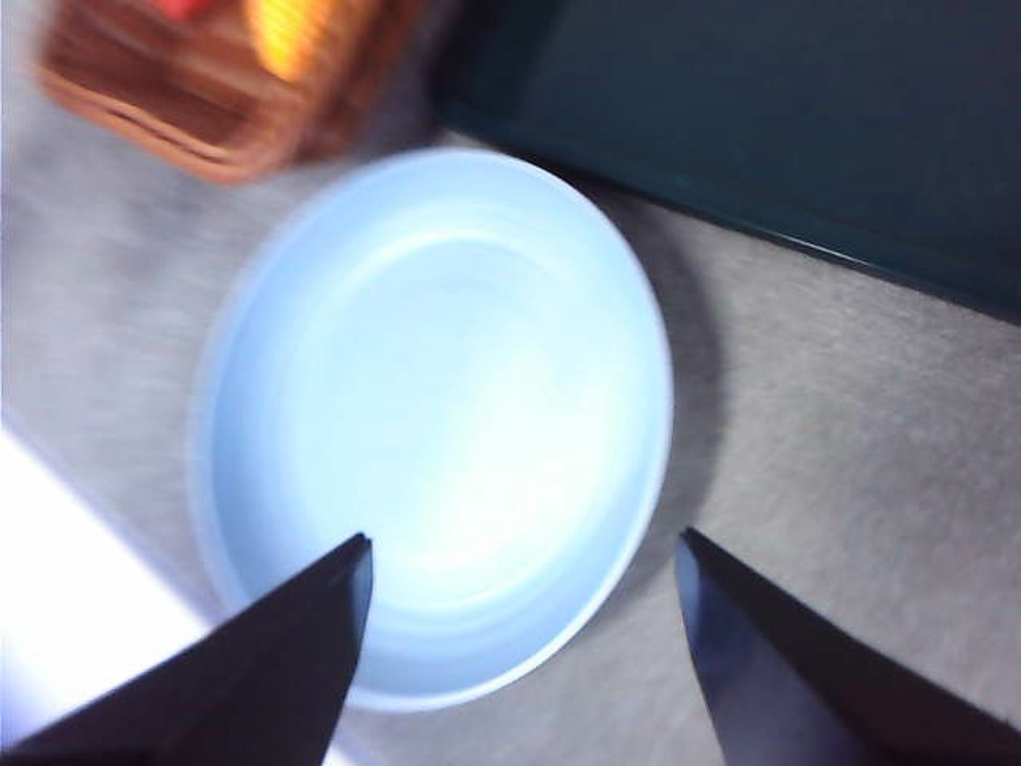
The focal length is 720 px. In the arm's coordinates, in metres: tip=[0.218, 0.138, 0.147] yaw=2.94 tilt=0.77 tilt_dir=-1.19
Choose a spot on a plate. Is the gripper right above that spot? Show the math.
Plate: pixel (437, 379)
Spot straight below the gripper: (704, 560)
Error right in the image ≈ -0.101 m
Error up in the image ≈ 0.068 m
Image right, in the arm's axes = (cos(yaw), sin(yaw)) = (cos(2.94), sin(2.94)) = (-0.980, 0.200)
Image up, in the arm's axes = (-sin(yaw), cos(yaw)) = (-0.200, -0.980)
Move = error right × image right + error up × image up = -0.101 × (-0.980, 0.200) + 0.068 × (-0.200, -0.980) = (0.085, -0.087) m
New position = tip + move = (0.218, 0.138) + (0.085, -0.087) = (0.303, 0.051) m
Length of the move = √(0.085² + (-0.087)²) = 0.122 m
Lined up (within 0.02 m)? 0.122 ≥ 0.02, so no
